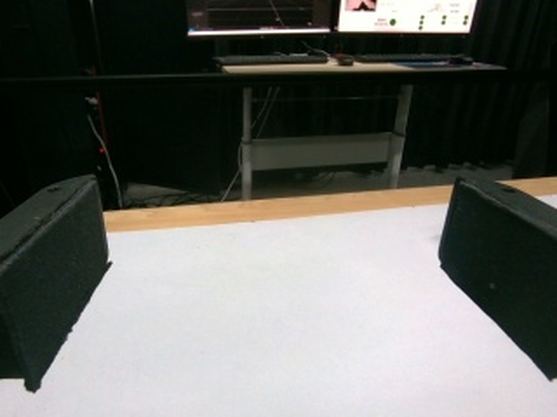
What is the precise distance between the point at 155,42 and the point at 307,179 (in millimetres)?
1184

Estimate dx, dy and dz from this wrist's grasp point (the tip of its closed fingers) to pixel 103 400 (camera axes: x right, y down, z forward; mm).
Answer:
(-104, 113, 104)

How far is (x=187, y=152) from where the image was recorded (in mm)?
1950

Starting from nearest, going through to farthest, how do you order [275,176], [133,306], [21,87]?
[133,306], [21,87], [275,176]

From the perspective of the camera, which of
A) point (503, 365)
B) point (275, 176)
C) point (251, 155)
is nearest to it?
point (503, 365)

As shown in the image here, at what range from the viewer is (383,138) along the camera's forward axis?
1.852 metres

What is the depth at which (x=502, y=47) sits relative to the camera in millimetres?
2532

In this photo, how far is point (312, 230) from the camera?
0.421 metres

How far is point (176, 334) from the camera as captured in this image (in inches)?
10.55

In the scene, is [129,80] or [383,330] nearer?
[383,330]

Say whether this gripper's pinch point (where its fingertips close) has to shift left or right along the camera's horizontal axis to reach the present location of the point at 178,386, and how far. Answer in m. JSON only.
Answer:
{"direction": "left", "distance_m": 0.062}

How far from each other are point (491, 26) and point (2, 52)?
8.744 ft

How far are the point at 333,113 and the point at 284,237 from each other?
1977 mm

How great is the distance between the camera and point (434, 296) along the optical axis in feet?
1.063

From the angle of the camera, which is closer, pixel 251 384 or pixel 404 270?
pixel 251 384

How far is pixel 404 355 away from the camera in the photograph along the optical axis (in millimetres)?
263

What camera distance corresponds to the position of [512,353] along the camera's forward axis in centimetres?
27.0

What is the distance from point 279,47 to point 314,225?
1.471m

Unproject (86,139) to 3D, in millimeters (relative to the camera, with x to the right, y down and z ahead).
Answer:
(-753, -269, 1416)

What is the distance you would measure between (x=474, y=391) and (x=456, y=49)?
235.0 cm

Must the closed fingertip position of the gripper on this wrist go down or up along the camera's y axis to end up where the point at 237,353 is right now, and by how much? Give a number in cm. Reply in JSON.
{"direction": "down", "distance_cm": 9.7}

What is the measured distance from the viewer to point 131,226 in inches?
17.97

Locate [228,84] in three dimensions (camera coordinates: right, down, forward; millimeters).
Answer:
(-141, -351, 1058)

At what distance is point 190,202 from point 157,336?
1843mm

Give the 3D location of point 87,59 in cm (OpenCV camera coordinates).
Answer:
(-95.5, -74.6, 180.9)

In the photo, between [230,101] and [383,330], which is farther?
[230,101]

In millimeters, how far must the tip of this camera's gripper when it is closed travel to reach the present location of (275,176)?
2390
